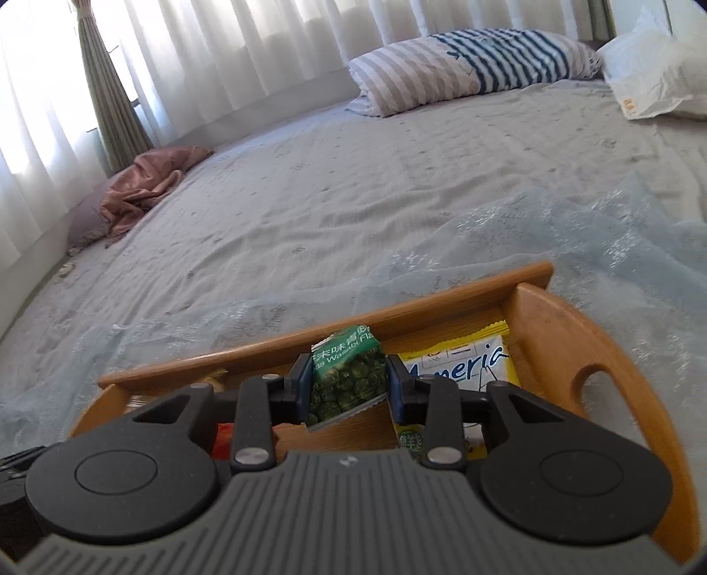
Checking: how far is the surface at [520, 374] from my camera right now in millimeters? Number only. 157
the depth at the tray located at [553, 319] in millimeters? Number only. 154
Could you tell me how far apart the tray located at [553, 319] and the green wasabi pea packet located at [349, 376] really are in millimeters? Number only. 114
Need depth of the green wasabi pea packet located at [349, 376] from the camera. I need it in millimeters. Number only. 126
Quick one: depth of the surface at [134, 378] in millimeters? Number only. 221
